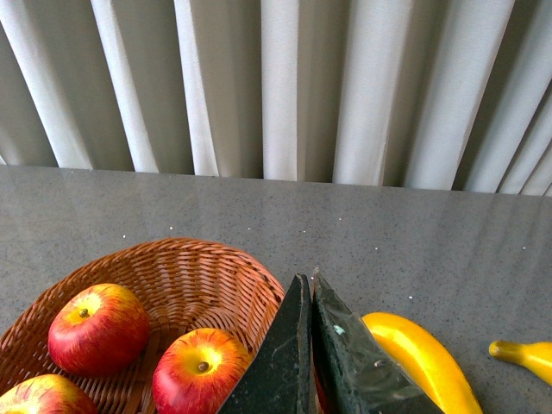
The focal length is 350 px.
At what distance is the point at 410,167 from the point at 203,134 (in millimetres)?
375

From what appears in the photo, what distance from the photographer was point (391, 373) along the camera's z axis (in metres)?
0.06

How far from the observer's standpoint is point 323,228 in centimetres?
51.8

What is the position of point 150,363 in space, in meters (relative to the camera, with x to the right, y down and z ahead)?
(-0.114, 0.139, 0.311)

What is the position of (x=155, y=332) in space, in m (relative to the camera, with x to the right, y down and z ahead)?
(-0.118, 0.120, 0.338)

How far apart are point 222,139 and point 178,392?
17.50 inches

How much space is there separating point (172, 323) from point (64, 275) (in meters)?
0.18

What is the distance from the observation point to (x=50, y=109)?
58.5 centimetres

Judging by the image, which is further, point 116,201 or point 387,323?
point 116,201

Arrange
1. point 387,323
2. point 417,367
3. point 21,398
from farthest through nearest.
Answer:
point 387,323
point 417,367
point 21,398

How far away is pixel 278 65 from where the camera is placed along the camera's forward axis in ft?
1.68

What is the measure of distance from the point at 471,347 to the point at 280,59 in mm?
438

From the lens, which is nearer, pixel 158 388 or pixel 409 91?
pixel 158 388

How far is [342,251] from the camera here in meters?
0.47

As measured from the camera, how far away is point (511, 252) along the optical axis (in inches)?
18.75

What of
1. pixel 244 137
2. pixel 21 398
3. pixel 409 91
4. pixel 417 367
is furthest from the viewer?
pixel 244 137

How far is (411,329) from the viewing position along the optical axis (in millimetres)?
321

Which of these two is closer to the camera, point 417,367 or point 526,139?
point 417,367

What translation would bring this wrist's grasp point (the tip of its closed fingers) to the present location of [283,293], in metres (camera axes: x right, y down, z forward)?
(-0.002, 0.051, 0.198)

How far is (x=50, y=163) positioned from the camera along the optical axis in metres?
0.70

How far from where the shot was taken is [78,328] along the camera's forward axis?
26.2cm

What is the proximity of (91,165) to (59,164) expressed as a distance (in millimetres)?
76

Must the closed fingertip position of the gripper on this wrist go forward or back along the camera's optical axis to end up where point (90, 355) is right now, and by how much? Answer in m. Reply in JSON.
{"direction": "forward", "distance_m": 0.156}

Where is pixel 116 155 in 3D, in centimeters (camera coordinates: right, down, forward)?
(-31.7, -11.0, 68.1)

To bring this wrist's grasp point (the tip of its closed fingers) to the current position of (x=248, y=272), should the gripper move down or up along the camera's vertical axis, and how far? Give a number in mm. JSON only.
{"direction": "down", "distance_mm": 39}

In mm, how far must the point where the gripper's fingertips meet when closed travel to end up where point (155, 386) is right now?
185

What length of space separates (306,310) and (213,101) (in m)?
0.52
